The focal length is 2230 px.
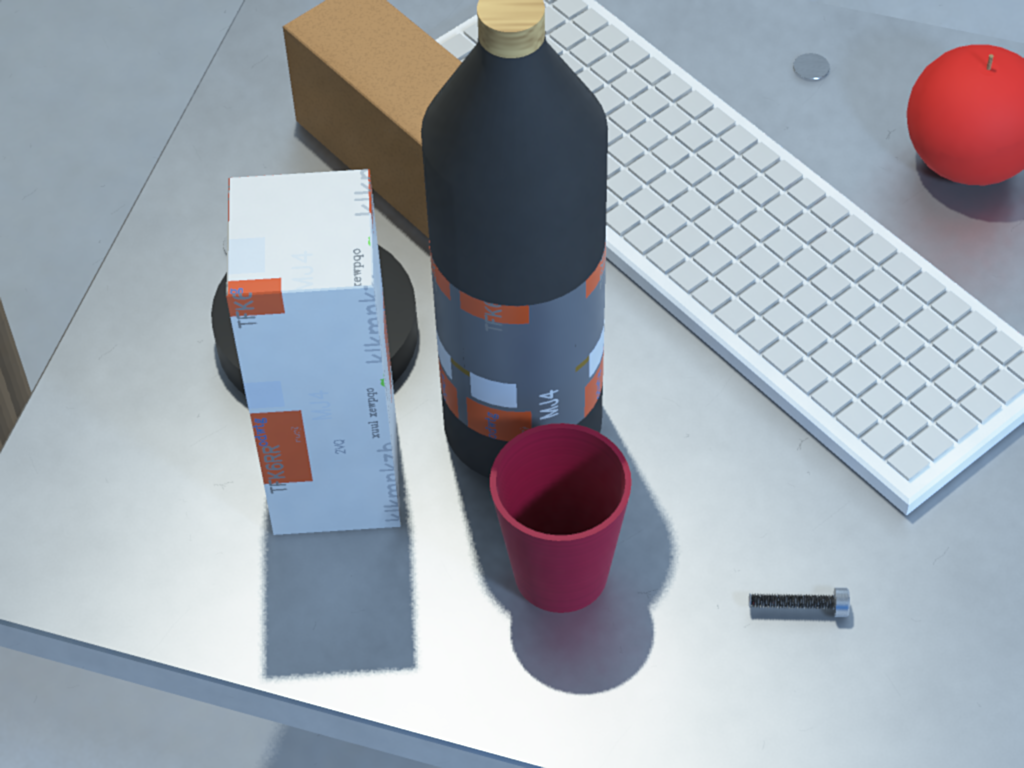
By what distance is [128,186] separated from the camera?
7.783 feet

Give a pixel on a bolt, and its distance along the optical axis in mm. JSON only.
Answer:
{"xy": [806, 601], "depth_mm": 1147}

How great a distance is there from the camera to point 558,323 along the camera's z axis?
1100mm

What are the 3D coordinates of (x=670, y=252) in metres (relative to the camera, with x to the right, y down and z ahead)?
(0.091, -0.075, 1.278)

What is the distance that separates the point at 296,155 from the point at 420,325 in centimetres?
15.4

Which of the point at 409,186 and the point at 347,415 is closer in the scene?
the point at 347,415

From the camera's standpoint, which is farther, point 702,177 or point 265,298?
point 702,177

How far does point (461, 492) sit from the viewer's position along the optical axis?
1.20 metres

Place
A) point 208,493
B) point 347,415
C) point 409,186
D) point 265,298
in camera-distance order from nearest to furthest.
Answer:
point 265,298, point 347,415, point 208,493, point 409,186

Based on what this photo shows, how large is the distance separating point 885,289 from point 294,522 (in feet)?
1.18

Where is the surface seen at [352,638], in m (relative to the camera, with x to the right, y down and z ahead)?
(-0.082, 0.132, 1.151)

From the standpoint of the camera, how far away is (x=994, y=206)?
1316 mm

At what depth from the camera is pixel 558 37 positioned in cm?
138.3

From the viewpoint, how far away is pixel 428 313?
1277 millimetres

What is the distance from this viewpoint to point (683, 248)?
1.28m

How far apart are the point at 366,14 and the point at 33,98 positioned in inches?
48.47

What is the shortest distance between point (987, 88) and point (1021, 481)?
0.23 meters

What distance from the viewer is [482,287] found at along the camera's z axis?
1075 millimetres

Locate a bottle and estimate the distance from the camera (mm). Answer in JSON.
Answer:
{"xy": [516, 237], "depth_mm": 1040}
